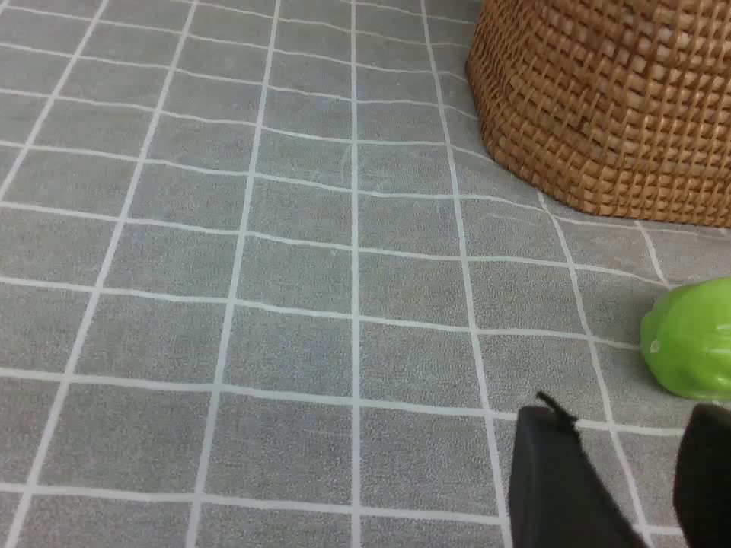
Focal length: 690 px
Range to the surface at (544, 49), in centimetres? Format: JSON
Answer:
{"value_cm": 31.9}
If I drew a straight line from the surface at (614, 180) to the surface at (157, 211), how long would it be, in centimetres? Format: JSON
Answer:
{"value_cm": 20.8}
How far is the surface at (157, 211) from me, looking through this camera, in centimetres? Format: JSON
Answer:
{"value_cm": 28.7}
what depth is the surface at (260, 134) at
Use centimetres. Format: JSON
Answer:
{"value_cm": 33.8}
